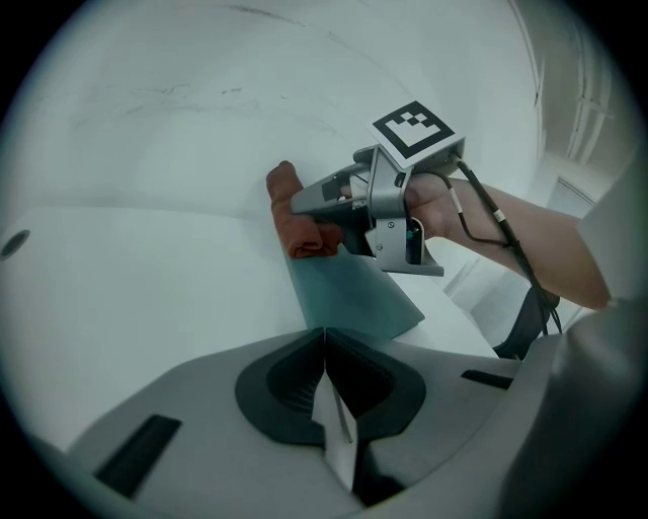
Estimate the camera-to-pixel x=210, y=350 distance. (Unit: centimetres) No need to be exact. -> Roughly 8 cm
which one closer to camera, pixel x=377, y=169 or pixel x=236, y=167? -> Pixel x=377, y=169
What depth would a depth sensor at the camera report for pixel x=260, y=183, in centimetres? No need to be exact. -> Roughly 21 cm
